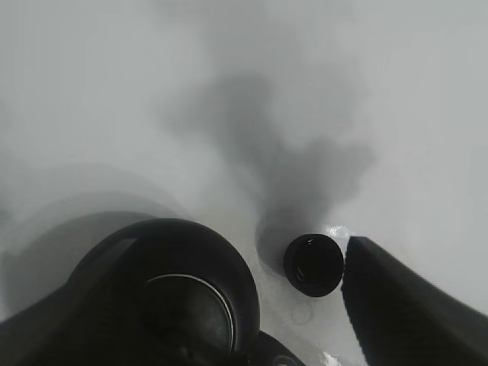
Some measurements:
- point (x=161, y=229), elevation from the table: 2.6 inches.
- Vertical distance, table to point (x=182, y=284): 3.4 inches.
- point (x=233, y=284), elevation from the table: 3.2 inches.
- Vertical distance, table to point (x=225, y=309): 3.4 inches.
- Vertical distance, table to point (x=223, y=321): 3.5 inches.
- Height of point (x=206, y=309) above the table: 3.5 inches.
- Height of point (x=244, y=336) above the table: 3.3 inches.
